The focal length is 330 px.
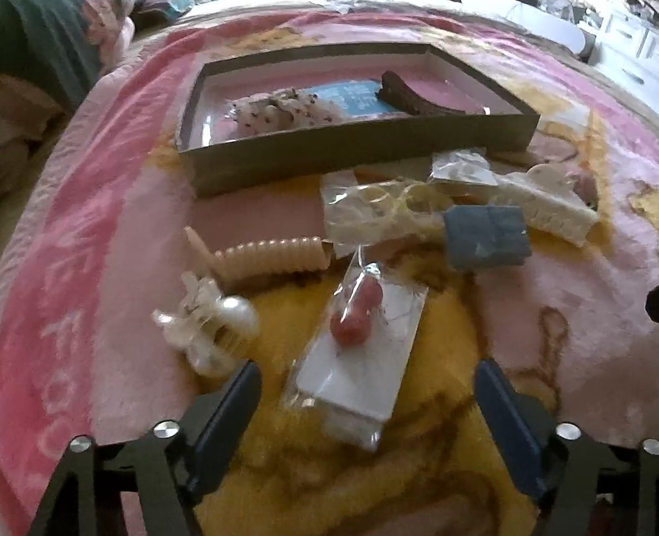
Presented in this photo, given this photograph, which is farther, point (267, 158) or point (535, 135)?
point (535, 135)

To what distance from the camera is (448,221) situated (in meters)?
0.153

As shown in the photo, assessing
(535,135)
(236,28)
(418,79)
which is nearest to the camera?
(535,135)

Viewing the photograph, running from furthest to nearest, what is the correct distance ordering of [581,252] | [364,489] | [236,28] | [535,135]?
[236,28], [535,135], [581,252], [364,489]

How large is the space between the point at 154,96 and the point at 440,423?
47.8 cm

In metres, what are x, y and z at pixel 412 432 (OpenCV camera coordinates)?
(0.032, 0.067, 0.119)

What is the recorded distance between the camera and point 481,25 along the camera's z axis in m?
0.680

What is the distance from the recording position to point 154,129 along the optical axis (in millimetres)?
301

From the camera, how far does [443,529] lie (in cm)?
10.1

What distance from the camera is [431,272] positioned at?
16.9cm

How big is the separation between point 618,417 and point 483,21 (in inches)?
42.59

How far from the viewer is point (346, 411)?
12.0 cm

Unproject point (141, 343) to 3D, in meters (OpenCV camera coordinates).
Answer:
(-0.099, 0.037, 0.149)

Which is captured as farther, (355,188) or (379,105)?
(379,105)

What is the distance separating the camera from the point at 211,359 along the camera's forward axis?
12.7 cm

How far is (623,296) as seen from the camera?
15.3 centimetres

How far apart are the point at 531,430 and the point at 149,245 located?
0.715 feet

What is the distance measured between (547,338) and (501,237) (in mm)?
58

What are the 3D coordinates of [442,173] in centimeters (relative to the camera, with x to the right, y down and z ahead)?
(6.5, -5.6, 17.9)

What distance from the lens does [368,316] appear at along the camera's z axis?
0.137 m

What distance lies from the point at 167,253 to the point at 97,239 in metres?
0.075

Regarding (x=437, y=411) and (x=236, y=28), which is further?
(x=236, y=28)

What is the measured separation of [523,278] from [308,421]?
13.5 cm
